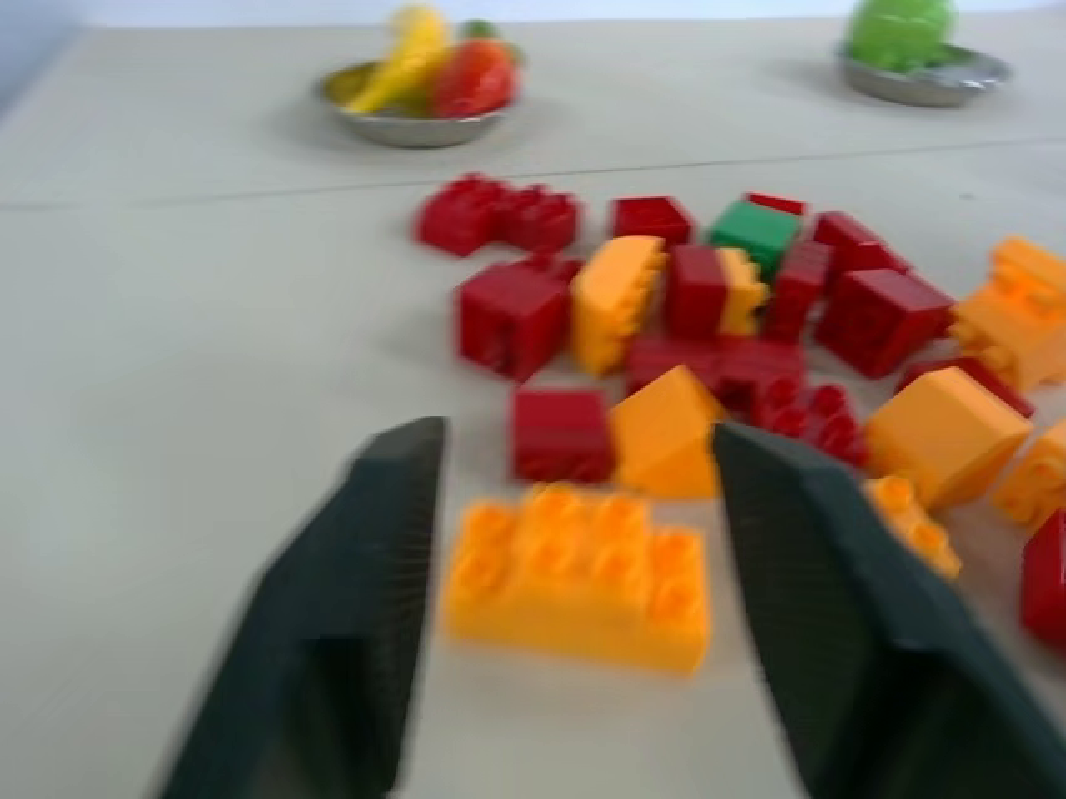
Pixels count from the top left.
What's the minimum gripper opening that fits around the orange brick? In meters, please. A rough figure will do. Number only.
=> 0.04
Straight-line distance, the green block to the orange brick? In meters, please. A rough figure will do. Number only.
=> 0.19
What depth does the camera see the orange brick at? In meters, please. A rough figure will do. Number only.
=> 0.16
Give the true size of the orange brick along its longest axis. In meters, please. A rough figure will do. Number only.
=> 0.06
